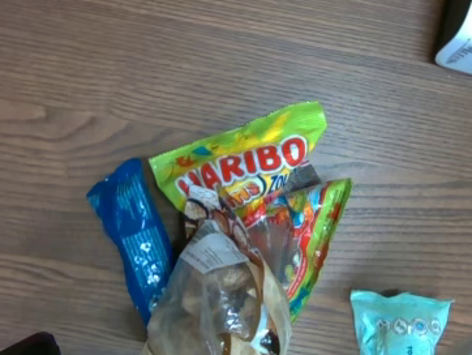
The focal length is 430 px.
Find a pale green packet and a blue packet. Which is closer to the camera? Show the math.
Pale green packet: at (402, 320), depth ≈ 35.4 cm
Blue packet: at (118, 195), depth ≈ 30.5 cm
Depths: 30.5 < 35.4
Closer: blue packet
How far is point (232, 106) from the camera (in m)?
0.357
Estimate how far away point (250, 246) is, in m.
0.292
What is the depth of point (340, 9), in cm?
36.3
